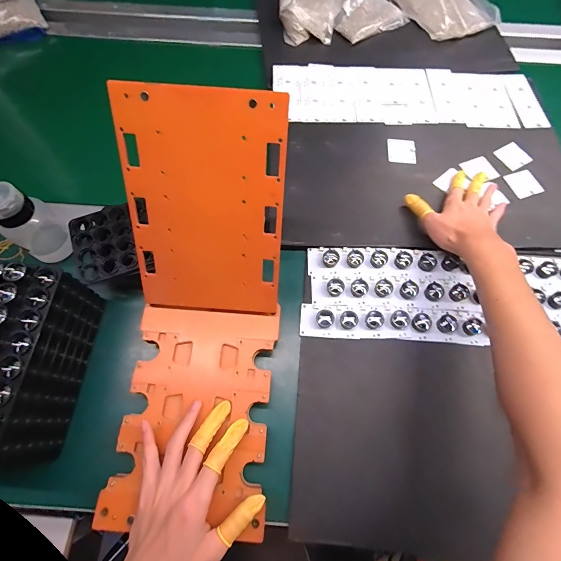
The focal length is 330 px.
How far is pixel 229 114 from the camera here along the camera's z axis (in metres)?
0.29

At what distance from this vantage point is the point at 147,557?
0.29 metres

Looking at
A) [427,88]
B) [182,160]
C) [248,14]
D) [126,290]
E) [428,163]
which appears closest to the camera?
[182,160]

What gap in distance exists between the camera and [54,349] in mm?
359

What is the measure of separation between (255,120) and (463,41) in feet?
1.99

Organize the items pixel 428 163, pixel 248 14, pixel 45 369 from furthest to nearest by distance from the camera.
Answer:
1. pixel 248 14
2. pixel 428 163
3. pixel 45 369

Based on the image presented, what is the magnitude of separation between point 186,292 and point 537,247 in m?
0.50

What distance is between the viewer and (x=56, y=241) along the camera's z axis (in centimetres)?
48.4

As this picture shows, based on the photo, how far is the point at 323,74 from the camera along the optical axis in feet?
1.94

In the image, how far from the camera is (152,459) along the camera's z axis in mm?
329

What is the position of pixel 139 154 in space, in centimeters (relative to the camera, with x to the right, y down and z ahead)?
(-13.6, -12.2, 31.3)

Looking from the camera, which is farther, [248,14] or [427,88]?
[248,14]

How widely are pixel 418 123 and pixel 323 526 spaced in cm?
60.3

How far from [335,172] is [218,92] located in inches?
10.66

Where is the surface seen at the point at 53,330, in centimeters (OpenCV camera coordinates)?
(-24.8, 5.4, 35.5)

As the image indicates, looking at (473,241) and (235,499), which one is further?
(473,241)

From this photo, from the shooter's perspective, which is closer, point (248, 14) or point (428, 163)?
point (428, 163)

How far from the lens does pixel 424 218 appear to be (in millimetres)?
454

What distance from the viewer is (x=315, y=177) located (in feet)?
1.68

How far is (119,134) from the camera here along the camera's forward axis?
30.6 centimetres

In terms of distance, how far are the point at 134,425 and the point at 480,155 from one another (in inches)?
24.87

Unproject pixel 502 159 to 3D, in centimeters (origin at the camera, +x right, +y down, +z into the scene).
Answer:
(36.3, -19.7, 53.1)

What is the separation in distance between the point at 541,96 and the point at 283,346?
0.70m
